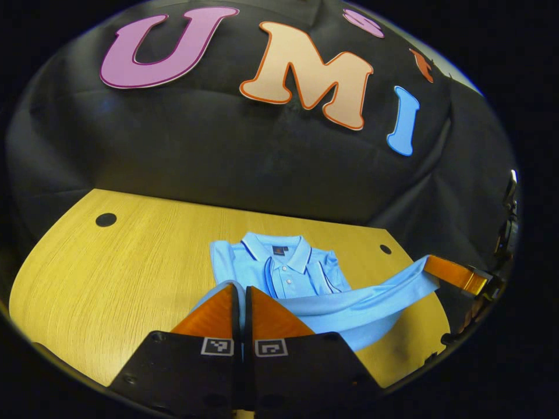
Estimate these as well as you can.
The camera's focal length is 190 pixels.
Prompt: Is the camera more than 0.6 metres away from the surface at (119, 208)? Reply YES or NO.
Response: NO

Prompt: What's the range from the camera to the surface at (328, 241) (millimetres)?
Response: That's 482 millimetres.

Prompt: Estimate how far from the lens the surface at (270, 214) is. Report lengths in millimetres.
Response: 514 millimetres from the camera.

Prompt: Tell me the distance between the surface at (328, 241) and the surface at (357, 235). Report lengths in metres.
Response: approx 0.147 metres

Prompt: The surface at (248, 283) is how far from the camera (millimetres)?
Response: 282 millimetres from the camera.

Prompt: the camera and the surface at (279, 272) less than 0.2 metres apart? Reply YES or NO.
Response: NO

